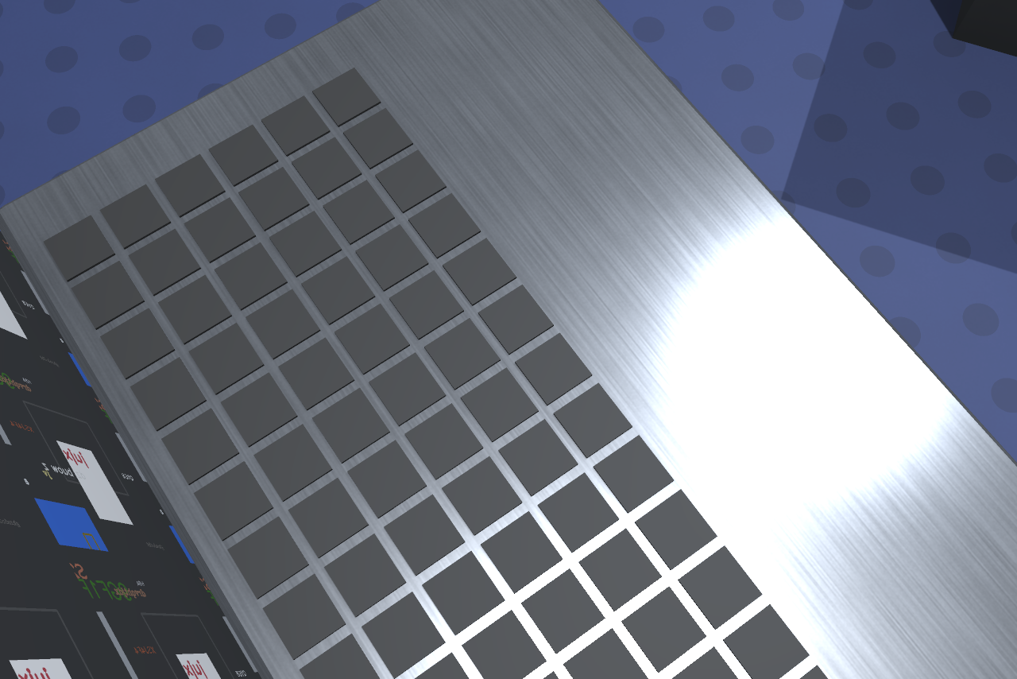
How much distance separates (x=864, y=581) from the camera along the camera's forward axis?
290mm

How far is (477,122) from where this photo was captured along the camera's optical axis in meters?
0.345

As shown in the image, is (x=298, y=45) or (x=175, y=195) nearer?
(x=175, y=195)

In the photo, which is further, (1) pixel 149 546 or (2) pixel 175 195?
(2) pixel 175 195

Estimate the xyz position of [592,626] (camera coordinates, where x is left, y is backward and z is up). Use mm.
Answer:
(-22, -284, -75)

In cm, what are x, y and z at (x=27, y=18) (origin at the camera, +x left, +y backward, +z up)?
(16.7, -37.6, 11.1)

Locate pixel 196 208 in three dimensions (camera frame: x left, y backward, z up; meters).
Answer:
(0.096, -0.333, 0.040)

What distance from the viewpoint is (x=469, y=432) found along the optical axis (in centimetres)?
30.5

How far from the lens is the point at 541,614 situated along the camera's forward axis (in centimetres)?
28.6

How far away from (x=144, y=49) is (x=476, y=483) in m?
0.195

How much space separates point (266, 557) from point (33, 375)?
76 millimetres

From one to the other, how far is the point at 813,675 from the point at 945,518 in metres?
0.058

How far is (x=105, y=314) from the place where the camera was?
0.319 m

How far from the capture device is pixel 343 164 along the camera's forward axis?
0.338 metres

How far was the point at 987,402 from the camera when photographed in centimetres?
32.1

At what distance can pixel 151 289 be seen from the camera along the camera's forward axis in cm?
32.2

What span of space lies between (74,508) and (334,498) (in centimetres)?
7.5

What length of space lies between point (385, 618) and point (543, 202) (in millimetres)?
133

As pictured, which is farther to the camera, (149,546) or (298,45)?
(298,45)

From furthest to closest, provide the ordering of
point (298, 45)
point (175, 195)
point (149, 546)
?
1. point (298, 45)
2. point (175, 195)
3. point (149, 546)

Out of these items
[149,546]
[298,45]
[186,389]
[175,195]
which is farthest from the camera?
[298,45]

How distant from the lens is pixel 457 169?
0.338 meters

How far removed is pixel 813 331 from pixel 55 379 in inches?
8.31
